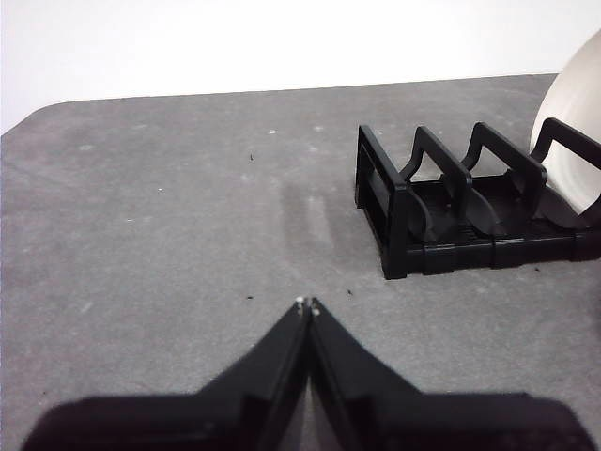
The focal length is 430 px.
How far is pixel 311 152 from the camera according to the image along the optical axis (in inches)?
20.42

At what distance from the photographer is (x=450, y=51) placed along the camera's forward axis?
0.751 meters

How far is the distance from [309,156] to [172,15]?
361 mm

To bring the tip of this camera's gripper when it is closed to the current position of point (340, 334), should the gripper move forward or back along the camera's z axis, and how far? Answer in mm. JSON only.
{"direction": "back", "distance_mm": 29}

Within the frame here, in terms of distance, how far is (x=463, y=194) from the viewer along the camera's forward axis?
300mm

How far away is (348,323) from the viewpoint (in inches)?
11.22

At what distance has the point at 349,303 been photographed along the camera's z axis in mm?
301

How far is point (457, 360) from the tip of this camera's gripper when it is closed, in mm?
165

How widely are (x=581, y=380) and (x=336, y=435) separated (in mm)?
228

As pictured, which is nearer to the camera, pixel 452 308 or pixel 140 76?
pixel 452 308

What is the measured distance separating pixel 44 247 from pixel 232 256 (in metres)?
0.160

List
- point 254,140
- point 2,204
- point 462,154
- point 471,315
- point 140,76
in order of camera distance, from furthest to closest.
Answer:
point 140,76, point 254,140, point 462,154, point 2,204, point 471,315

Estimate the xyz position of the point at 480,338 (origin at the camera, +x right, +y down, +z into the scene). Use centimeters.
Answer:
(11.0, 7.2, 27.3)

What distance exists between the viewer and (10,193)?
0.444m

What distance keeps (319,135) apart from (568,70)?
0.920 feet

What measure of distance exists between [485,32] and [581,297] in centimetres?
59.4

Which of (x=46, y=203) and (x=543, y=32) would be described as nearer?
(x=46, y=203)

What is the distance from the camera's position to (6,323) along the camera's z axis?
0.944ft

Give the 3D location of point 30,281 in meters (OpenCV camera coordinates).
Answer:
(-0.209, 0.042, 0.324)

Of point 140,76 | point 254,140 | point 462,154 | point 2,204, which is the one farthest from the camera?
point 140,76

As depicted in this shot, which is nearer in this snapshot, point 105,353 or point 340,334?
point 340,334

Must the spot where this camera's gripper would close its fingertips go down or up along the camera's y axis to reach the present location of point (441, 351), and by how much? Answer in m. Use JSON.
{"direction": "down", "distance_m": 0.051}

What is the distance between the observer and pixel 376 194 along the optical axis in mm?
346

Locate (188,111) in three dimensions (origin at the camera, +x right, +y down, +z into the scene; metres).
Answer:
(-0.181, -0.175, 0.651)

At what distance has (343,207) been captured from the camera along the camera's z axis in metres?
0.411

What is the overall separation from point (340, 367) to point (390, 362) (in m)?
0.184

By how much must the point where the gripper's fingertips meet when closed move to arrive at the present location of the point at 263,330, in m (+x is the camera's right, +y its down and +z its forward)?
(-0.029, 0.042, 0.148)
